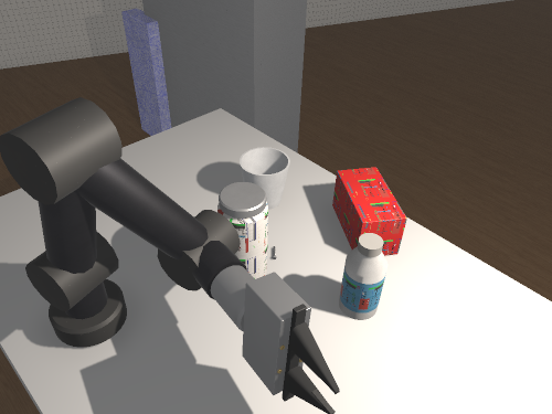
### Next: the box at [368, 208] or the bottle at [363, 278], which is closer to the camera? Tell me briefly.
Should be the bottle.

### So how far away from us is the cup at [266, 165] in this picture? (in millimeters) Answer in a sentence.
It's about 850 mm away.

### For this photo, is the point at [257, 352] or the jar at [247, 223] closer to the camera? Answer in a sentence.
The point at [257, 352] is nearer.

